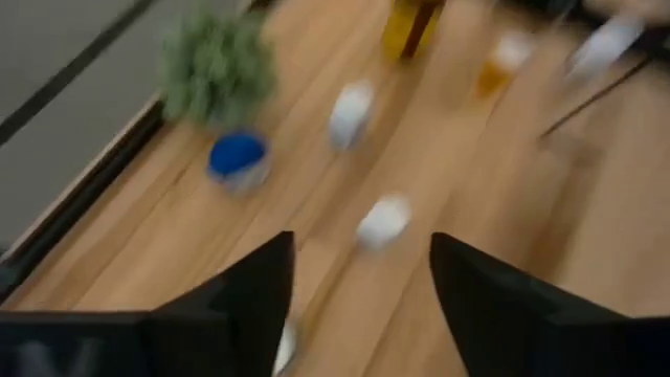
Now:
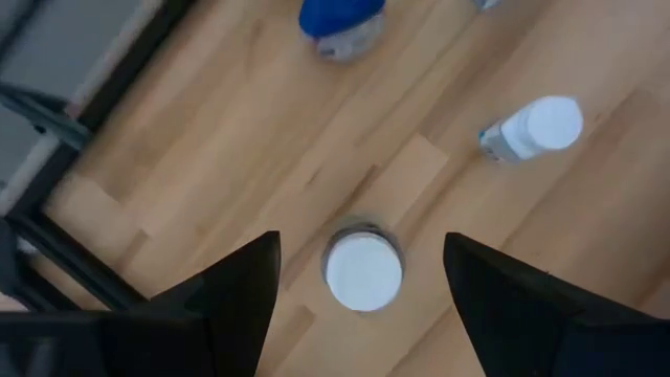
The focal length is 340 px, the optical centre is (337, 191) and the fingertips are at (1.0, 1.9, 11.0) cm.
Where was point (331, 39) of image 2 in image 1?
[237, 172]
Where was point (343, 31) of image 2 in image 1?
[246, 167]
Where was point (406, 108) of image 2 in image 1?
[299, 220]
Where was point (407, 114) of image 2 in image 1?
[300, 224]
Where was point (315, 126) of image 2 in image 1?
[228, 241]
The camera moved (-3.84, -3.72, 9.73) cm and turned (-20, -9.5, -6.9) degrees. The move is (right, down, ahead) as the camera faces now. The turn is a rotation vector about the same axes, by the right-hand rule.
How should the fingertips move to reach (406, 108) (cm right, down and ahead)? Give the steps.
Same point in image 1: (299, 220)
Lens distortion: small
Without the rotation = (299, 220) rotated by (20, 9.5, 6.9) degrees = (360, 98)
Disparity in x = 360 - 406 = -46 px
Pixels from centre = 360 - 337 = 23 px
Depth = (focal length * move right - pixels from centre * move ahead) / disparity = (340 * (-3.84) - 23 * 9.73) / (-46) = (-1305.6 - 223.79) / (-46) = -1529.39 / (-46) = 33.2 cm
Right of the camera = (x - centre x) * depth / focal length = (406 - 337) * 33.2 / 340 = 6.7 cm
Down from the camera = (y - centre y) * depth / focal length = (108 - 191) * 33.2 / 340 = -8.1 cm
Offset = (right, down, depth) - fingertips = (6.7, -8.1, 33.2) - (1.0, 1.9, 11.0) = (5.7, -10.0, 22.2) cm
Between the fingers? no
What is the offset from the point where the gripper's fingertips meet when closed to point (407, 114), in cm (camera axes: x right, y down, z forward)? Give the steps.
Same point in image 1: (300, 224)
Lens distortion: small
Without the rotation = (300, 224) rotated by (20, 9.5, 6.9) degrees = (360, 102)
Disparity in x = 360 - 407 = -47 px
Pixels from centre = 360 - 337 = 23 px
Depth = (focal length * move right - pixels from centre * move ahead) / disparity = (340 * (-3.84) - 23 * 9.73) / (-47) = (-1305.6 - 223.79) / (-47) = -1529.39 / (-47) = 32.5 cm
Right of the camera = (x - centre x) * depth / focal length = (407 - 337) * 32.5 / 340 = 6.7 cm
Down from the camera = (y - centre y) * depth / focal length = (114 - 191) * 32.5 / 340 = -7.4 cm
Offset = (right, down, depth) - fingertips = (6.7, -7.4, 32.5) - (1.0, 1.9, 11.0) = (5.7, -9.3, 21.5) cm
Between the fingers? no
